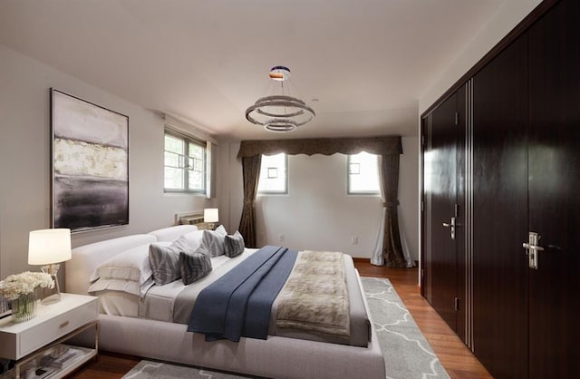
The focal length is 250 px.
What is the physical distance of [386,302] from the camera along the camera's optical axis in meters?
3.07

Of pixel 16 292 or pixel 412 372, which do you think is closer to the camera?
pixel 16 292

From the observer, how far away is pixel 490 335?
184 cm

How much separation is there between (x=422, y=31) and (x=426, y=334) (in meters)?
2.75

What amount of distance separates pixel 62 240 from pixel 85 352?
0.89 m

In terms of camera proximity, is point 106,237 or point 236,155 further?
point 236,155

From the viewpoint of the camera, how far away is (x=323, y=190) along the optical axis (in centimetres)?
509

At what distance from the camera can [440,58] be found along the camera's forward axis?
8.04 ft

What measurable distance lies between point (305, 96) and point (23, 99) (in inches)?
112

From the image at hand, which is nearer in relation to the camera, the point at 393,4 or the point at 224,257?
the point at 393,4

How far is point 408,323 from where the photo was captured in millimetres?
2570

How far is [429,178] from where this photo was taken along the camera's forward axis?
3.04 m

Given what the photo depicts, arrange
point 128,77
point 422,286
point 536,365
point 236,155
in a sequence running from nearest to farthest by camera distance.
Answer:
1. point 536,365
2. point 128,77
3. point 422,286
4. point 236,155

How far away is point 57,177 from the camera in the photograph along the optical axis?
2170 mm

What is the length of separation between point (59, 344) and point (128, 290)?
0.49 meters

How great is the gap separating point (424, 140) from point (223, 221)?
13.5ft

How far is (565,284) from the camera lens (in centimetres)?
125

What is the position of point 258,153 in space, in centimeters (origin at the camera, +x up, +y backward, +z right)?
(76, -520, -66)

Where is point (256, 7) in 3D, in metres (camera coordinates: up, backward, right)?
(1.31, -1.77, -0.25)

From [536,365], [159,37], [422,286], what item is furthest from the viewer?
[422,286]

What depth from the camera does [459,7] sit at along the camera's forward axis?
1771 millimetres

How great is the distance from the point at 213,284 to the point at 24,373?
4.20 ft

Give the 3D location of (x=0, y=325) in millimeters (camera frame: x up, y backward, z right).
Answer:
(-843, -1528, -1803)
